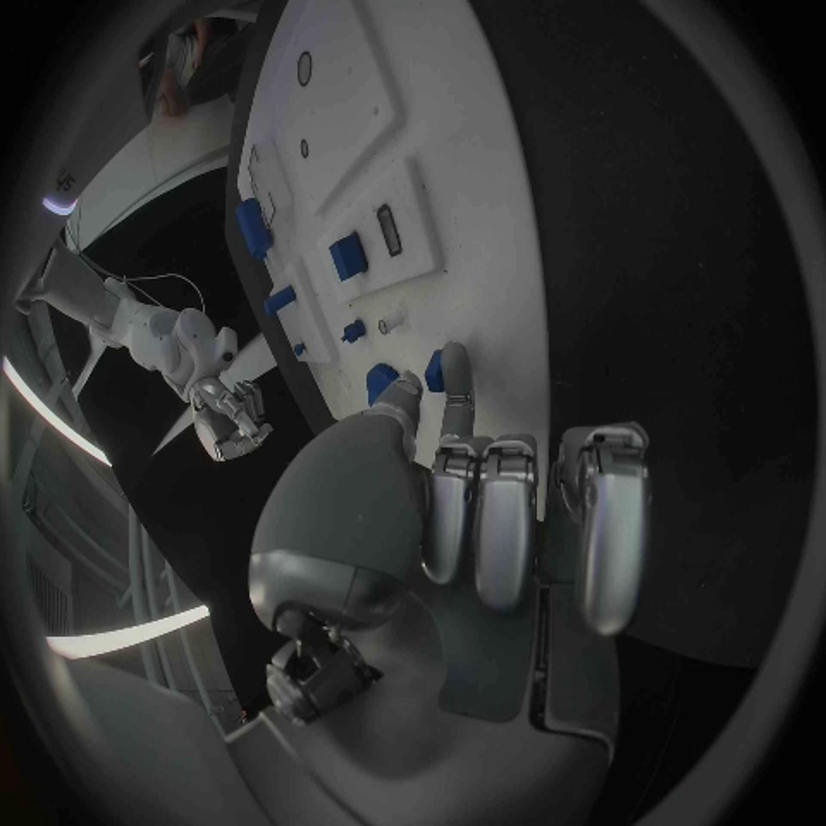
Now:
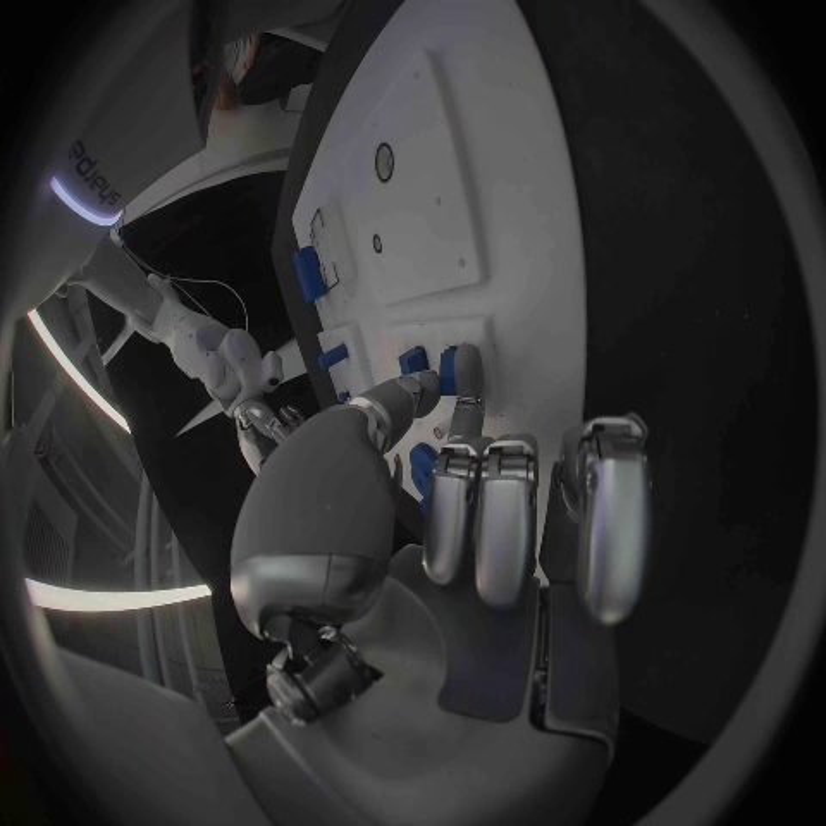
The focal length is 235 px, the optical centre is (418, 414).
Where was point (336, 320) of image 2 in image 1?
[282, 265]
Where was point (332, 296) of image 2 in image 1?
[277, 242]
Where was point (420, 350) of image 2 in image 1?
[352, 234]
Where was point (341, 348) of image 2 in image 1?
[288, 290]
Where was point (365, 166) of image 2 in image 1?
[290, 83]
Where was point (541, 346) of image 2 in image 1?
[468, 157]
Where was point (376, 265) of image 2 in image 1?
[305, 173]
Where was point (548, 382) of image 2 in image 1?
[484, 195]
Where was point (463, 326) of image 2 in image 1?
[386, 176]
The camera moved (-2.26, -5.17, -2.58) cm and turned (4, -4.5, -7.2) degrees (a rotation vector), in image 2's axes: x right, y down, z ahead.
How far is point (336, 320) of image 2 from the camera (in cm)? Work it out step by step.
Match in image 1: (282, 265)
Lens distortion: too large to triangulate
Depth by eye ~ 30.7 cm
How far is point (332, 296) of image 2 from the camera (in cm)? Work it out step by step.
Match in image 1: (277, 242)
Lens distortion: too large to triangulate
Depth by eye ~ 28.7 cm
